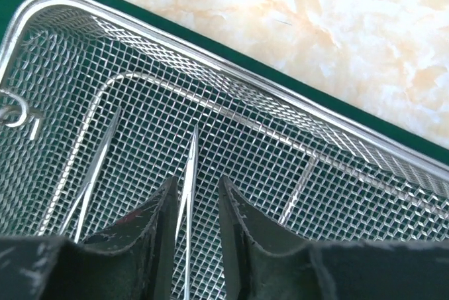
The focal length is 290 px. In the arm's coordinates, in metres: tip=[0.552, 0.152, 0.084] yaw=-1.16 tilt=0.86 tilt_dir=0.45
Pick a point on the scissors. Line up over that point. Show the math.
Scissors: at (87, 185)
Spot straight below the gripper: (203, 170)
Offset right in the image ≈ -0.082 m
Offset up in the image ≈ -0.010 m
Image right, in the arm's axes = (cos(yaw), sin(yaw)) = (cos(-1.16), sin(-1.16)) = (0.399, -0.917)
Image up, in the arm's axes = (-sin(yaw), cos(yaw)) = (0.917, 0.399)
Move = offset right × image right + offset up × image up = -0.082 × (0.399, -0.917) + (-0.010) × (0.917, 0.399) = (-0.042, 0.071) m
Goal = tip + move = (0.552, 0.152) + (-0.042, 0.071) = (0.510, 0.223) m
Distance to move = √((-0.042)² + 0.071²) = 0.082 m
Already lined up (within 0.02 m)? 0.082 ≥ 0.02, so no
